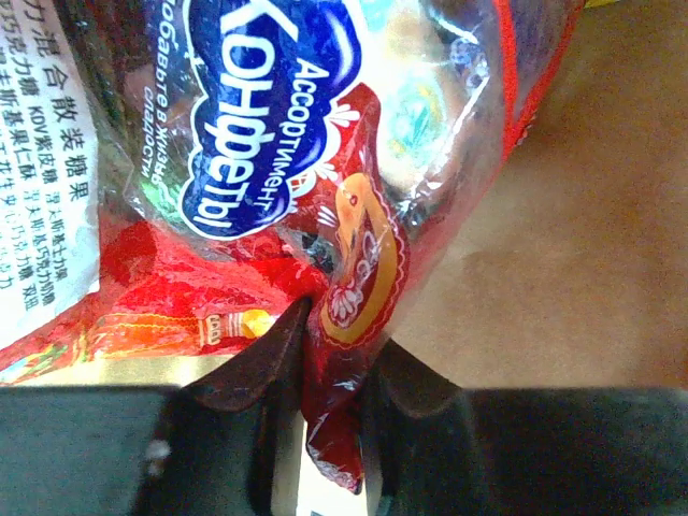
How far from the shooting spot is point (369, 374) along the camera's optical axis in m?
0.084

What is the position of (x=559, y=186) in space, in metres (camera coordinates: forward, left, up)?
(0.180, -0.096, 0.032)

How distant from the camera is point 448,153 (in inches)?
3.27

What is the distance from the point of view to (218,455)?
4.3cm

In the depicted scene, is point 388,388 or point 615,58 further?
point 615,58

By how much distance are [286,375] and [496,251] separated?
0.132 meters

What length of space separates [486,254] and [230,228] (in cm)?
11.7

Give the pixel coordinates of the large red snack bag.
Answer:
[268, 98]

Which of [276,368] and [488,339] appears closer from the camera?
[276,368]

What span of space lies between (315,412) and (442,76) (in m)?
0.081

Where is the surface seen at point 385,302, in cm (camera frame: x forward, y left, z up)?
(8.9, -1.0, -0.9)

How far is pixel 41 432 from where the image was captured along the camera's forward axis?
0.031m

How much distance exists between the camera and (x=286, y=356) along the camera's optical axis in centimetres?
9.5

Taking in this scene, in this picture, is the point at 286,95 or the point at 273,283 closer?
the point at 286,95

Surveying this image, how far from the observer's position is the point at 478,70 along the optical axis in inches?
3.09

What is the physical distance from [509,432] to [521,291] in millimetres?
172

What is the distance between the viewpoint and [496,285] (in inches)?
7.47

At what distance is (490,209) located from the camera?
0.600 feet
